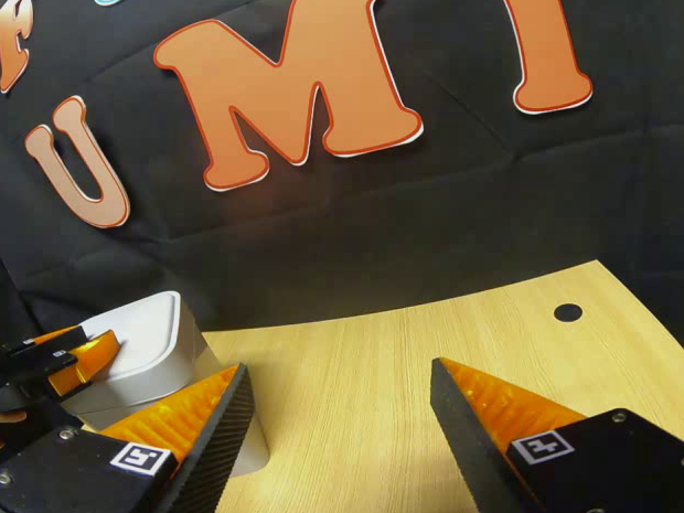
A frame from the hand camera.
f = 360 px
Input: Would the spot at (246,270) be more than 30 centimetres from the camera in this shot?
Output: yes
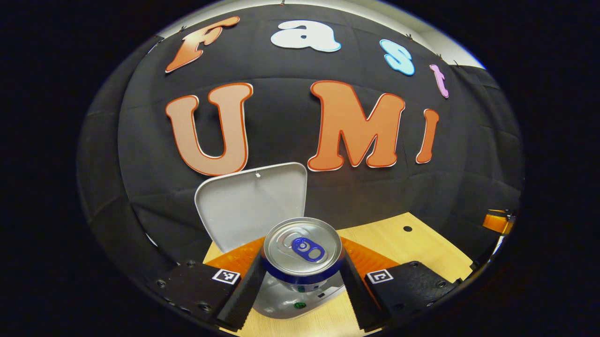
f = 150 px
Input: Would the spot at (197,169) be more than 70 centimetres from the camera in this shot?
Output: no
